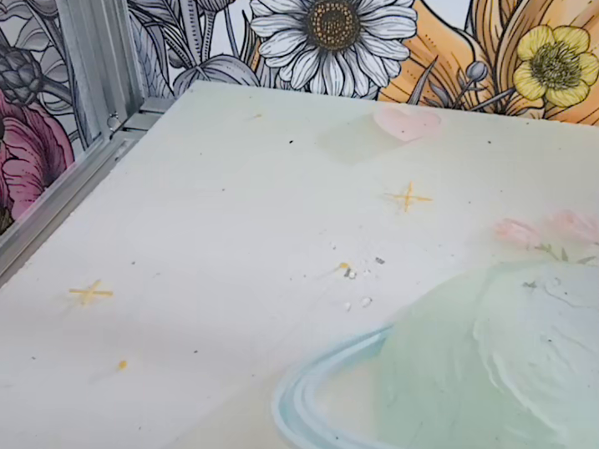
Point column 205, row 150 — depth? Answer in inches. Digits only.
15.2
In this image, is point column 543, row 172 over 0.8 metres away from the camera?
no
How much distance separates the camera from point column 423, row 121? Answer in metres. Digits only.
0.411
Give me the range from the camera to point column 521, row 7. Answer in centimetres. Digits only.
38.4
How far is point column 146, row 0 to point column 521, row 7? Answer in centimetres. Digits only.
28.1
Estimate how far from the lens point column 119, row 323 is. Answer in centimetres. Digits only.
26.9
